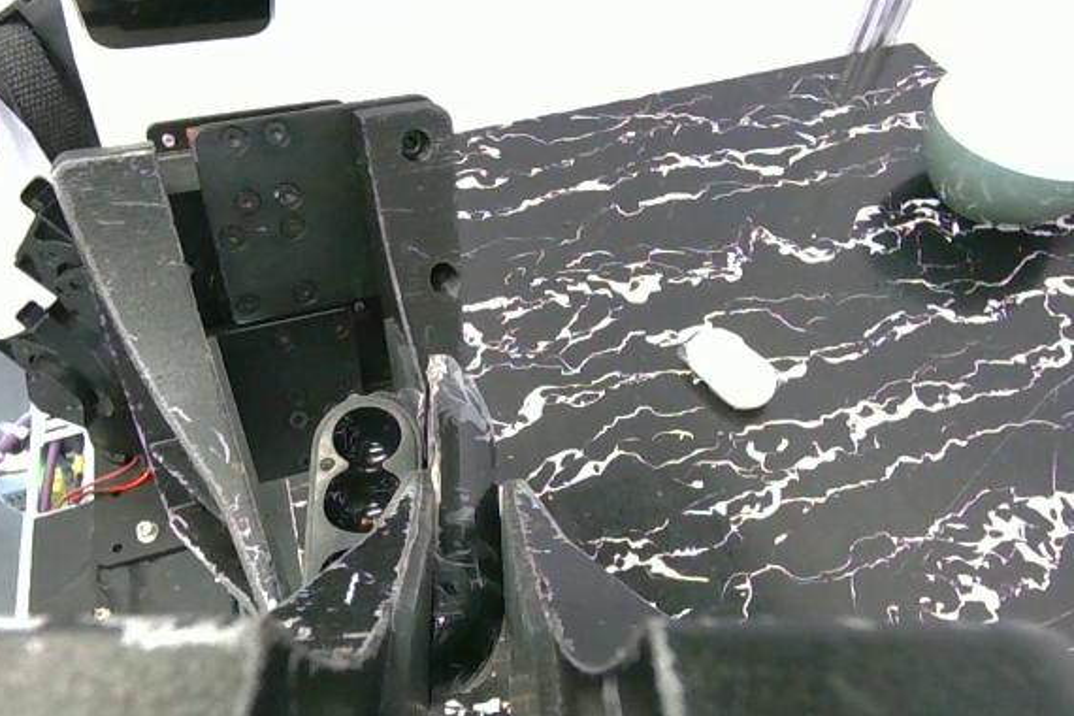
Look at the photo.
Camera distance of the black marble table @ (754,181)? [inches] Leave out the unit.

25.5

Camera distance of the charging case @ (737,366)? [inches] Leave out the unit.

20.0

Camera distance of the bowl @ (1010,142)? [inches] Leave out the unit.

22.1

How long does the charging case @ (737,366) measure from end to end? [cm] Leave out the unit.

6.7

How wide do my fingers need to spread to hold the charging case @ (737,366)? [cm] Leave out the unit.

4.1

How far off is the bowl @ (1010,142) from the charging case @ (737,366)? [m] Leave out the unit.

0.295

